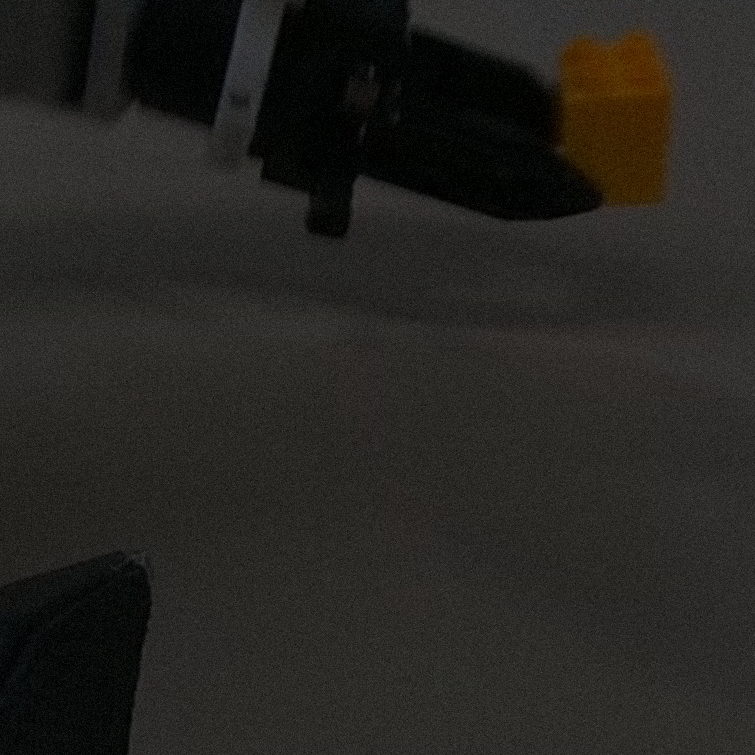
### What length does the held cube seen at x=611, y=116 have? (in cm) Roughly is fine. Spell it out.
five centimetres

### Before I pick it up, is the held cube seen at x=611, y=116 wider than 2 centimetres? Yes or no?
yes

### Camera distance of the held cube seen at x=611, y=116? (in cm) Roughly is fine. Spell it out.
thirty-three centimetres

